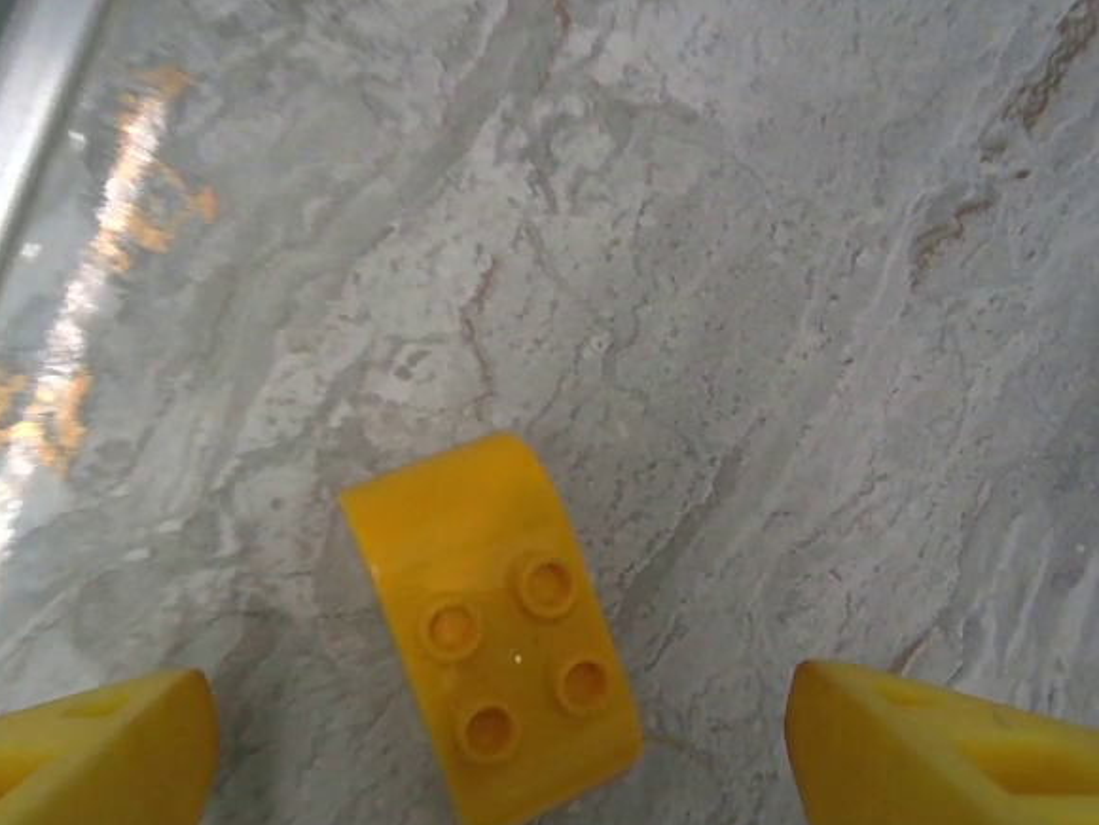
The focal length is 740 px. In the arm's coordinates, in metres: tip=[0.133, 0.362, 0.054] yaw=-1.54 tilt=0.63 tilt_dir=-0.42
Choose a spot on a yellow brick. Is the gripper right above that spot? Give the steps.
Yellow brick: at (493, 659)
Where the gripper would land: (469, 675)
Offset right in the picture: about 0.003 m
Offset up in the picture: about 0.002 m
Picture right, in the arm's axes = (cos(yaw), sin(yaw)) = (cos(-1.54), sin(-1.54)) = (0.031, -1.000)
Picture up, in the arm's axes = (-sin(yaw), cos(yaw)) = (1.000, 0.031)
Move = offset right * picture right + offset up * picture up = 0.003 * (0.031, -1.000) + 0.002 * (1.000, 0.031) = (0.002, -0.003) m
New position = tip + move = (0.133, 0.362) + (0.002, -0.003) = (0.135, 0.359) m
Length of the move = sqrt(0.002^2 + (-0.003)^2) = 0.004 m
Lined up (within 0.02 m)? 0.004 < 0.02, so yes
